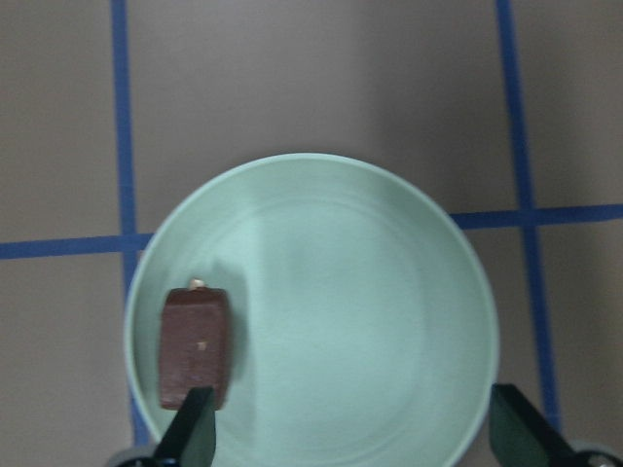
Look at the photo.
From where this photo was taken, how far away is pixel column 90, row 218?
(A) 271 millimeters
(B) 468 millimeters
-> A
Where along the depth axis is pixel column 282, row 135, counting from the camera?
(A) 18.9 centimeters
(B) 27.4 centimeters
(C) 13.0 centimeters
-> B
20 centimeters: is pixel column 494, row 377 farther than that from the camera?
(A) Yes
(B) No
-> A
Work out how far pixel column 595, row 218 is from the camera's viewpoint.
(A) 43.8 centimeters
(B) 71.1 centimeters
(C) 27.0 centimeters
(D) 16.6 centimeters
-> C
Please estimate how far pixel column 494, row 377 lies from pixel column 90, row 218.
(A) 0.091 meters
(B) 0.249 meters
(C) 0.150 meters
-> B
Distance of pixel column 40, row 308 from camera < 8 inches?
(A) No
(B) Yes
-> A
